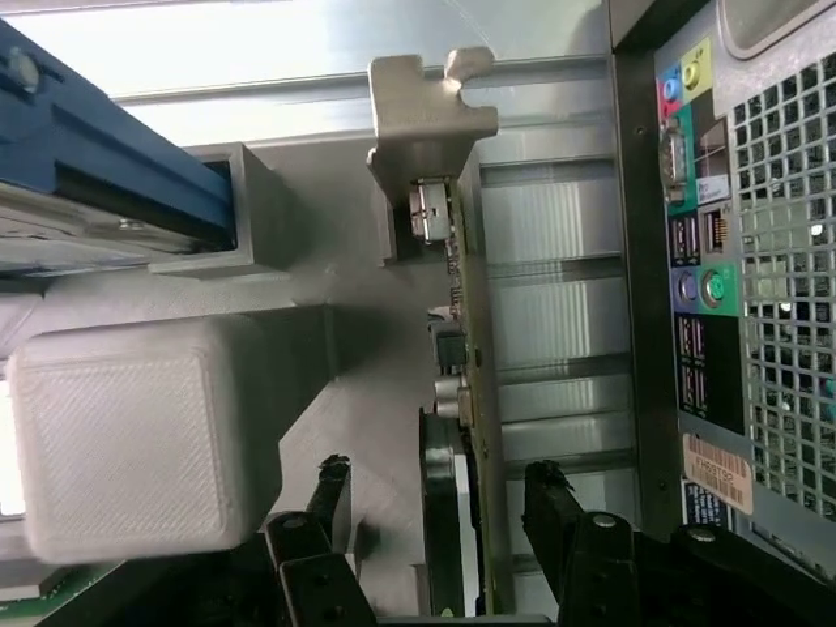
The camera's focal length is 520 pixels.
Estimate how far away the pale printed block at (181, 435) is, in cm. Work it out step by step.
Real span ≈ 2.8 cm
Opposite edges: (169, 320), (195, 552)
Span in the image = sqrt((195 - 169)^2 + (552 - 320)^2) = 233 px
Distance from the camera = focal length * real span / span in the image = 520 * 2.8 / 233 = 6.2 cm
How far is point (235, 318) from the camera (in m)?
0.070
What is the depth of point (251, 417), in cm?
6.6
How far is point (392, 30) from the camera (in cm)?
20.0
